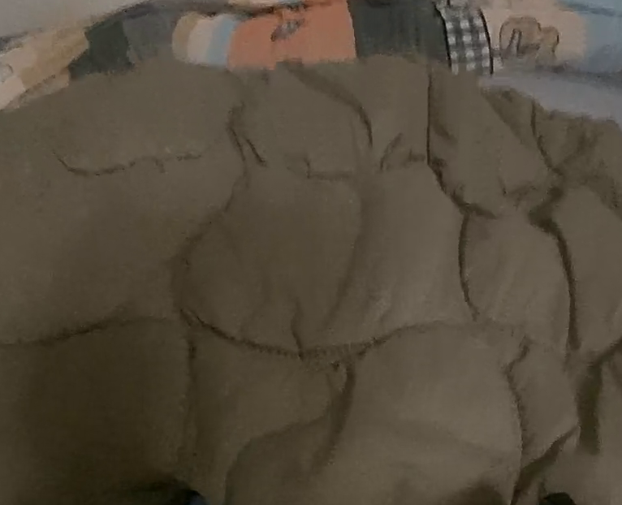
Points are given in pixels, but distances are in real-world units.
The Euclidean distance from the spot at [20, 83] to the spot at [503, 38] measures 0.739 m.
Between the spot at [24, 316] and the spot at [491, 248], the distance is 0.173 m.
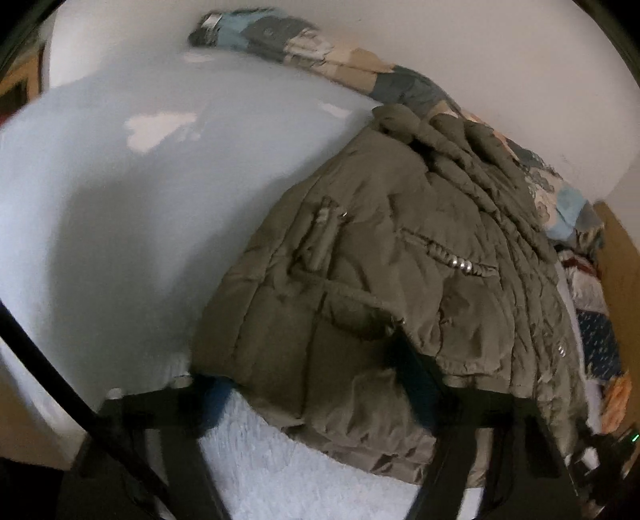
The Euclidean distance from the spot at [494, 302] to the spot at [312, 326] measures 0.164 m.
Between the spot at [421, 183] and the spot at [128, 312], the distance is 0.274 m.
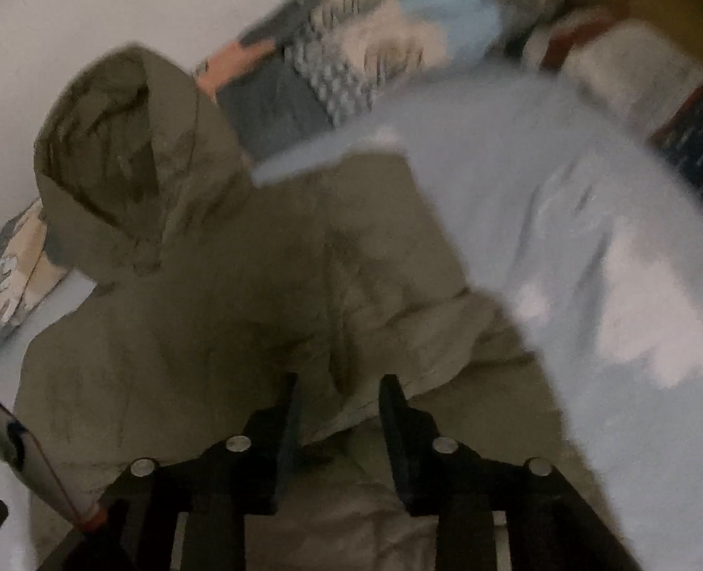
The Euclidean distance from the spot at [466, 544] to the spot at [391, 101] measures 0.473 m.
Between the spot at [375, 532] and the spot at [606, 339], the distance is 0.186 m.
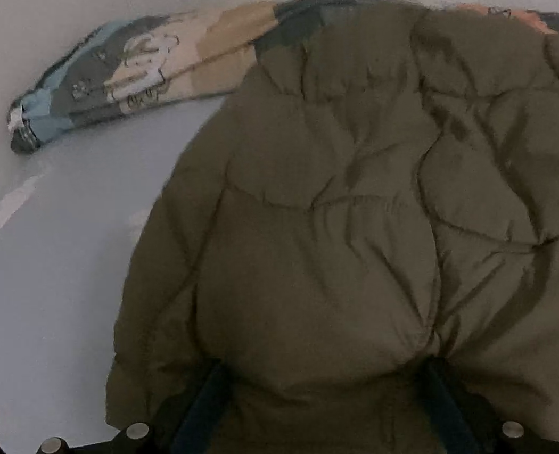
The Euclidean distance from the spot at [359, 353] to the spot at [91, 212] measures 0.348 m.
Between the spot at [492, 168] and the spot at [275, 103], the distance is 0.130 m.
